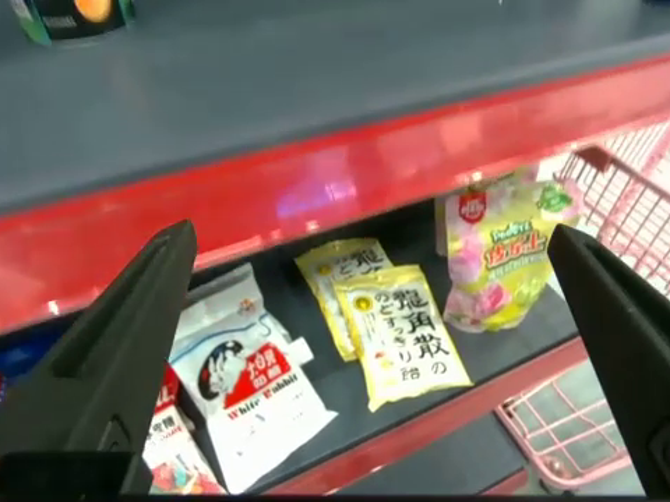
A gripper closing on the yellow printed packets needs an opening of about 0.12 metres.
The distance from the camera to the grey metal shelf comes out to 0.22 metres.
